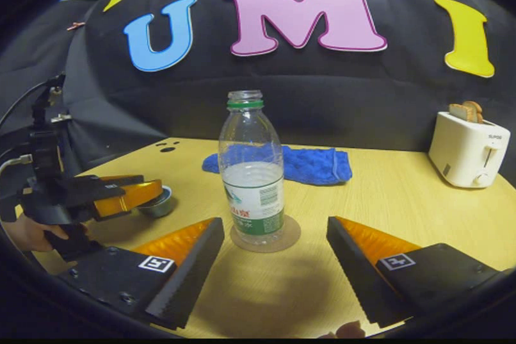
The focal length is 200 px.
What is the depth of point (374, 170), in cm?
40.2
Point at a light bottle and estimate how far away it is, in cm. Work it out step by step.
Pixel: (250, 168)
Edges: (218, 171), (283, 166)
Size in pixels = √((283 − 218)² + (171 − 166)²) = 65 px
True size ≈ 6.4 cm
Distance = focal length × true size ÷ size in pixels = 200 × 6.4 ÷ 65 = 19.7 cm
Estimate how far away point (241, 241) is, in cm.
23.7
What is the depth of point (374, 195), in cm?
31.4
